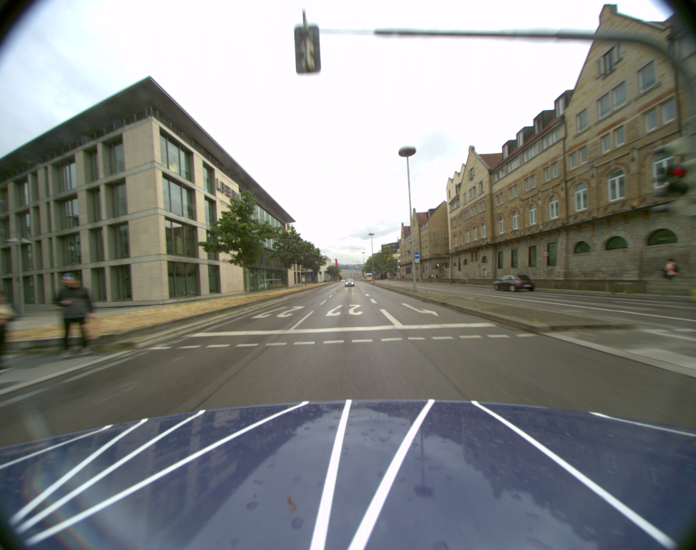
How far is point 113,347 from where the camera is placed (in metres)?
5.83

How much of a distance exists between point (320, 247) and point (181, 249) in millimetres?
30522

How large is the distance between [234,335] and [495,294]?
18.6 m

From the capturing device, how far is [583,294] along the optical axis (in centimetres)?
1684

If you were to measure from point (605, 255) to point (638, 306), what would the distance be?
12268 mm

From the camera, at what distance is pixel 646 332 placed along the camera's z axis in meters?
6.33

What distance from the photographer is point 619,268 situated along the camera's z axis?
18682 millimetres

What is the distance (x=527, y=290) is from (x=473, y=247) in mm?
20823

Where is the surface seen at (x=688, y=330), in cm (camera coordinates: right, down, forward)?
(893, 138, 643)

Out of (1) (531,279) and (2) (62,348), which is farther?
(1) (531,279)

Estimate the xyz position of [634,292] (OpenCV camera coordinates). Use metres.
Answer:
(16.83, 0.89, 14.45)

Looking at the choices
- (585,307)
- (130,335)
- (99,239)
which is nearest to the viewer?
(130,335)

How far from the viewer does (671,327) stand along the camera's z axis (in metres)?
6.82

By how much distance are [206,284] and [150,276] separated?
551 cm

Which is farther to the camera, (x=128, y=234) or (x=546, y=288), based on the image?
(x=128, y=234)

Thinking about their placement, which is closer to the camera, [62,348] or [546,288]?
[62,348]

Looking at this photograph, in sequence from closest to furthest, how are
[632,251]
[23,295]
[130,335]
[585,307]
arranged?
[130,335] → [585,307] → [632,251] → [23,295]

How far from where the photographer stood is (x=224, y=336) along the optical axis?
7.70m

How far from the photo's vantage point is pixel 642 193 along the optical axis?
17.3m

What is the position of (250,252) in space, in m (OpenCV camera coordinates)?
(-9.06, -2.32, 22.43)

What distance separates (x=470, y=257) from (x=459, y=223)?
27.8ft

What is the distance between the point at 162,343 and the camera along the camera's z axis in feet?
21.9

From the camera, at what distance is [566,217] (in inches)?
913
